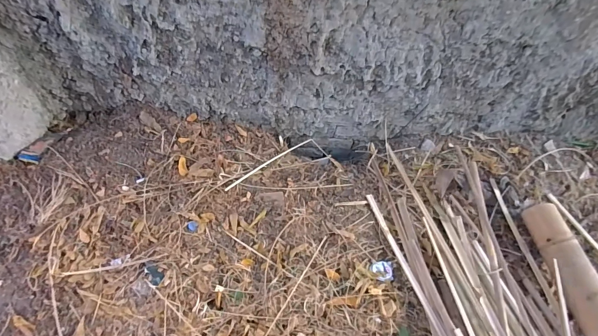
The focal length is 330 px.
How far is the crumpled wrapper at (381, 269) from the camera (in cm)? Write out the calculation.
Edge pixels: (369, 269), (393, 269)
Physical size ≈ 5.7 cm
Size in pixels = 393 - 369 = 24 px
Distance from the camera = focal length × physical size / size in pixels = 330 × 5.7 / 24 = 78.4 cm
